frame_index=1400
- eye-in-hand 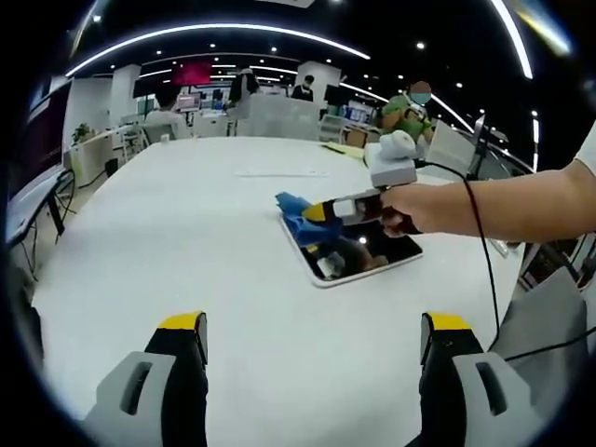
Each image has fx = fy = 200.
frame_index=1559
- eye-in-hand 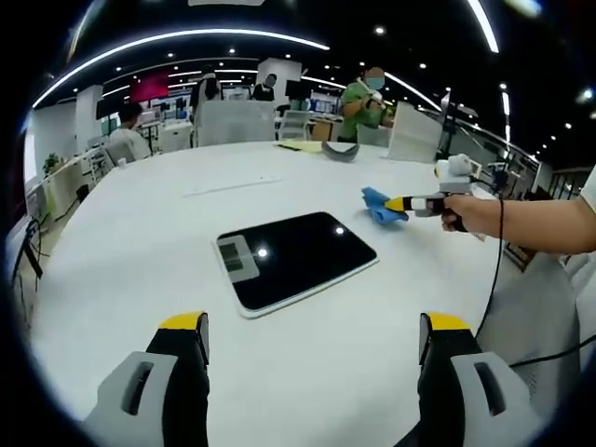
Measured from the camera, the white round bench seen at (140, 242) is 259 mm away.
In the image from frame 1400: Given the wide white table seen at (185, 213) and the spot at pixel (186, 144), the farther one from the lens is the spot at pixel (186, 144).
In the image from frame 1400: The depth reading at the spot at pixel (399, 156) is 226 mm.
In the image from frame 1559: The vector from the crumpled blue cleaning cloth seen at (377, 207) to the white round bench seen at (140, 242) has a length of 482 mm.
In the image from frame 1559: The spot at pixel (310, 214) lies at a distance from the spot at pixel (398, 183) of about 466 mm.
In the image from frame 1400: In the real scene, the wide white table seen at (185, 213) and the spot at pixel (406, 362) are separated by 394 mm, point to point.
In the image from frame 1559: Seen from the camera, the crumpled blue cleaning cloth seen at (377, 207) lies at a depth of 404 mm.
